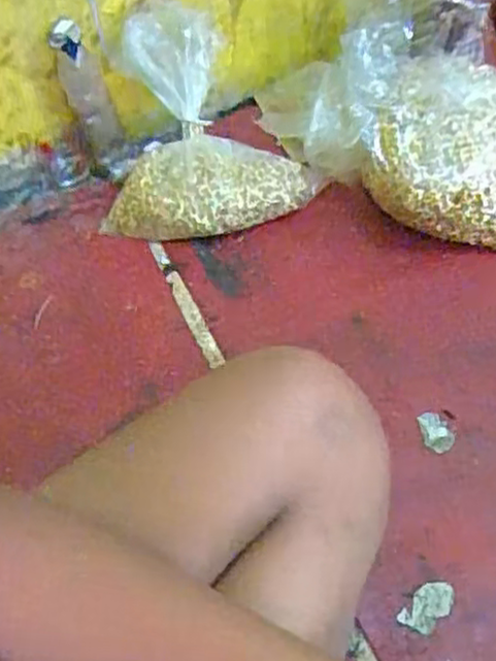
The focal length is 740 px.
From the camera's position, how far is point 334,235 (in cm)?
82.5

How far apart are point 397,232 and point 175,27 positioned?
334 millimetres

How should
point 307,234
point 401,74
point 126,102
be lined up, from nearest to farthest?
point 401,74
point 307,234
point 126,102

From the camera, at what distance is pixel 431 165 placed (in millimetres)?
702

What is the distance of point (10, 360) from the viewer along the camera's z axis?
0.75 meters

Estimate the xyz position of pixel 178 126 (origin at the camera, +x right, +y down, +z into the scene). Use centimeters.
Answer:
(-8.5, -25.0, 92.4)

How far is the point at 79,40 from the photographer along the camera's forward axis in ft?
2.83

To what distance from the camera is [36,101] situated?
0.87 metres

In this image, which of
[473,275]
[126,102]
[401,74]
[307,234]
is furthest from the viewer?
[126,102]

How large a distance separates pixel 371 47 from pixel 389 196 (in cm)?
15.4

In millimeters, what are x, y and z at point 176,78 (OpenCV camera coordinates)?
(-83, -294, 881)

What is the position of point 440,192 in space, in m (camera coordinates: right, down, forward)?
(0.185, -0.132, 0.716)

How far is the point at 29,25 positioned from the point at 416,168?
45.5cm

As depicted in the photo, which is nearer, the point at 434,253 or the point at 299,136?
the point at 434,253

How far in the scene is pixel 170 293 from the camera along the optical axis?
803 millimetres

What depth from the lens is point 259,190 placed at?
81.9 cm

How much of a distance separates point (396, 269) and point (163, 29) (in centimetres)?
36.9

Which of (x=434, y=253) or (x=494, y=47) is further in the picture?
(x=494, y=47)

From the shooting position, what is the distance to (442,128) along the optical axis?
71.0cm

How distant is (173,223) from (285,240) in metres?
0.13

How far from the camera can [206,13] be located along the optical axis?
863 mm

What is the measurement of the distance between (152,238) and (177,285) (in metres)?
0.09

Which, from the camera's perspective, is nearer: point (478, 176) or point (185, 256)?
point (478, 176)
